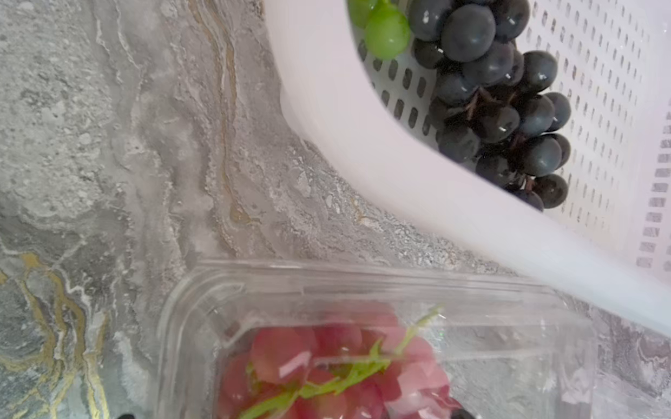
closer one? pixel (x=223, y=157) / pixel (x=51, y=205)
=> pixel (x=51, y=205)
Where along the depth axis is pixel (x=115, y=227), counting from the camera (inches)? Just the number.
=> 5.2
Quick one: pixel (x=239, y=24) or pixel (x=564, y=55), which is farther out from the camera?
=> pixel (x=564, y=55)
Report the point-to-point distance between pixel (x=583, y=80) and pixel (x=223, y=157). Use inches. Just the number.
=> 9.5
